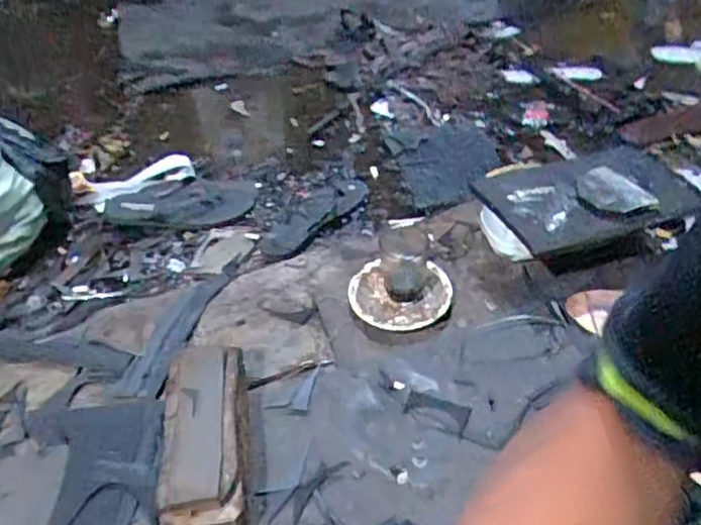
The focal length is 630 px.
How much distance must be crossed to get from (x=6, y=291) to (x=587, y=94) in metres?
1.19

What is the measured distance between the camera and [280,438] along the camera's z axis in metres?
0.70

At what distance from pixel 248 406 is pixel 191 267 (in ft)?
1.11

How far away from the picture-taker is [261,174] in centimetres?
115.2

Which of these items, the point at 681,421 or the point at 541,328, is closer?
the point at 681,421

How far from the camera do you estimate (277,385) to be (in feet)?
2.52

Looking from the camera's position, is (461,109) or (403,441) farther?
(461,109)

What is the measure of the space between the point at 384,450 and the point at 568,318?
28.6cm

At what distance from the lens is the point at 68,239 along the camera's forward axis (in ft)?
3.35

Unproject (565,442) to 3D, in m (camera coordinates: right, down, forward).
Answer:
(0.106, 0.089, 0.314)

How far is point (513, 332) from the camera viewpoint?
0.78m

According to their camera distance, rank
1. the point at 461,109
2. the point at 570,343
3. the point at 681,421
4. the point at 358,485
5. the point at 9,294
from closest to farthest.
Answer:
the point at 681,421 < the point at 358,485 < the point at 570,343 < the point at 9,294 < the point at 461,109

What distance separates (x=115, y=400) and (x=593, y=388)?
60.9 centimetres

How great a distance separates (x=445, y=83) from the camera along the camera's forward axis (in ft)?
4.90

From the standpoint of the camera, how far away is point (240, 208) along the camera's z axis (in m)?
1.07

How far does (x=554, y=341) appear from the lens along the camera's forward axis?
760mm

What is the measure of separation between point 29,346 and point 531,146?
0.93 metres

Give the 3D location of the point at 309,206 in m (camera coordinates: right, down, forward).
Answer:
(-0.070, -0.096, 1.088)

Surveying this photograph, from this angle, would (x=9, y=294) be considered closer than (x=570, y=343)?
No

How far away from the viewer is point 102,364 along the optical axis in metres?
0.81

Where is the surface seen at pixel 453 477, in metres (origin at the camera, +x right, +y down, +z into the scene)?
(0.107, 0.225, 0.663)

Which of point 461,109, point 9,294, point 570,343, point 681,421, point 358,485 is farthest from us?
point 461,109

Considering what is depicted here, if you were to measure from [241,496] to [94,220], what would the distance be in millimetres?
613
